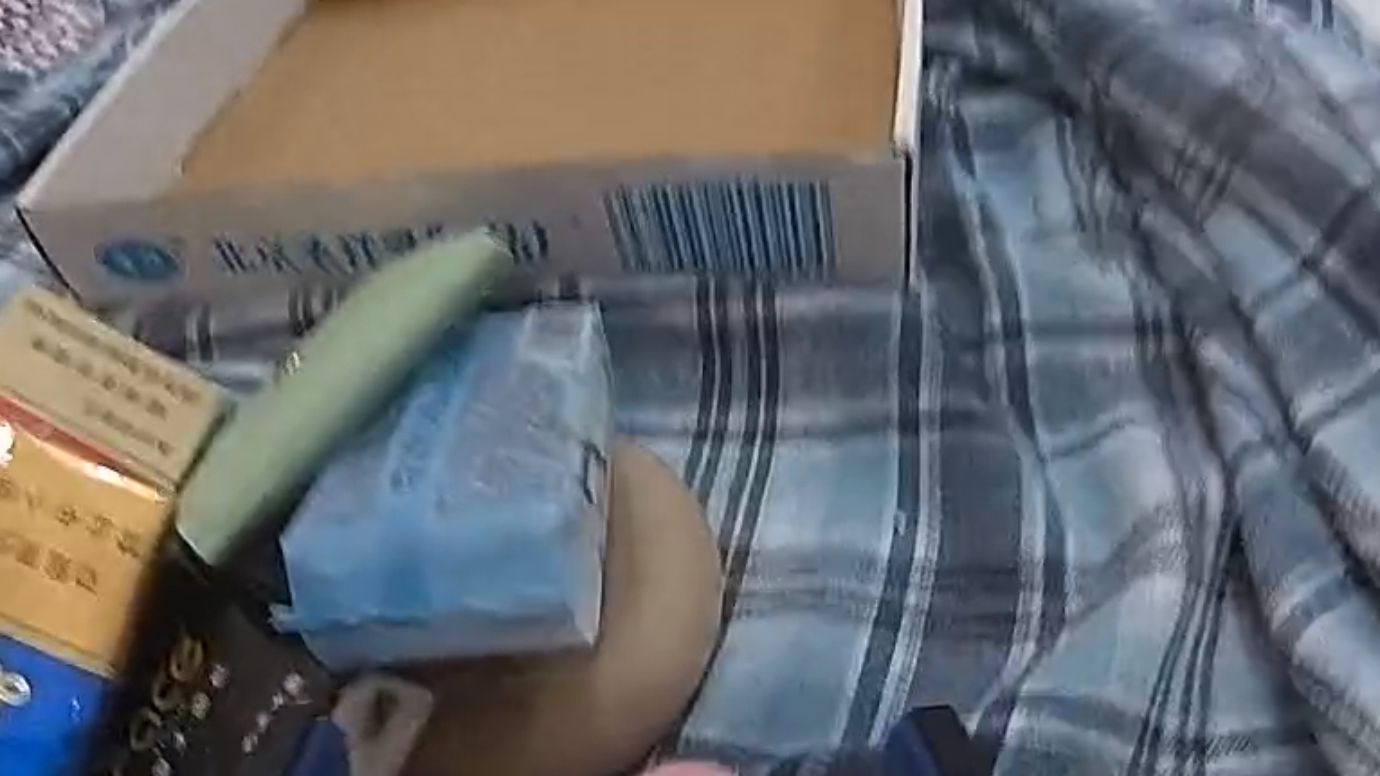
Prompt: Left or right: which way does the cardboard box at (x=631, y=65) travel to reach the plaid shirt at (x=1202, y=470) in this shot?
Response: Right

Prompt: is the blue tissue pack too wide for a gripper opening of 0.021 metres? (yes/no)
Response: Yes

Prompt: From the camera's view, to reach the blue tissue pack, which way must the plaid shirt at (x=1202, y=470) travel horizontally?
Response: Left

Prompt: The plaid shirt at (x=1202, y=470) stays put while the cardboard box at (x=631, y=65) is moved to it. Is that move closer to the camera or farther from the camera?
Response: Closer

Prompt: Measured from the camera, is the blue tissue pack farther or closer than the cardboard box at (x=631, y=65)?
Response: Closer

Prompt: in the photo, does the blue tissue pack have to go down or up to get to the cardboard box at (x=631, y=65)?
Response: Up

